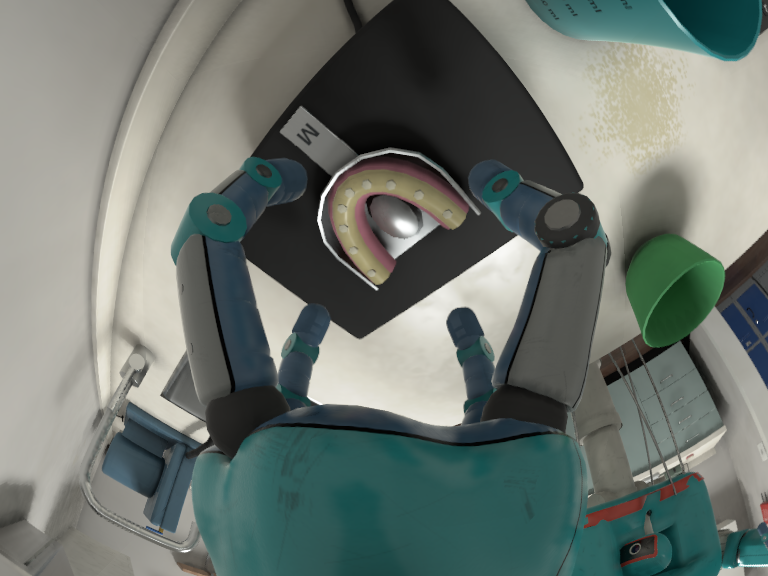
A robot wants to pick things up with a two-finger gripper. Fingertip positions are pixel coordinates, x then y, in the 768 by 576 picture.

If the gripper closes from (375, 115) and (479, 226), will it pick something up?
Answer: Yes

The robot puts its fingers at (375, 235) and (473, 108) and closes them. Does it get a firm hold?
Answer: No

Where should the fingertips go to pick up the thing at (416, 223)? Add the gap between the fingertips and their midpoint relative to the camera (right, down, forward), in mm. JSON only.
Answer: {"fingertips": [[329, 255], [451, 148]], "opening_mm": 90, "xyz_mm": [0, -42, 154]}

